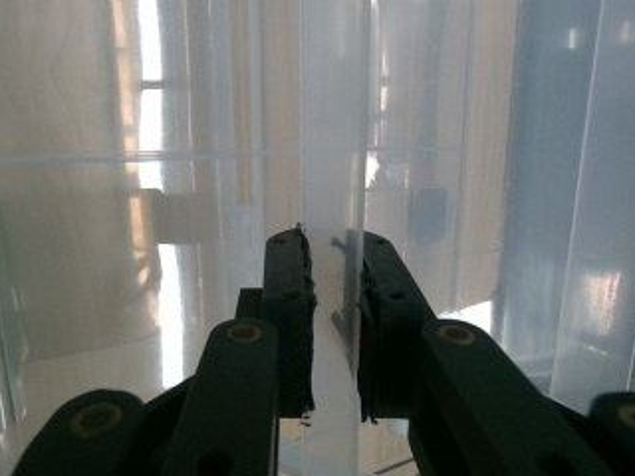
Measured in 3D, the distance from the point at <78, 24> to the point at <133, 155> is 72 millimetres.
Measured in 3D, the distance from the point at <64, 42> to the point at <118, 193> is 83 millimetres.
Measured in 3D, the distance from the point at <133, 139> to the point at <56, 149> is 41 millimetres.
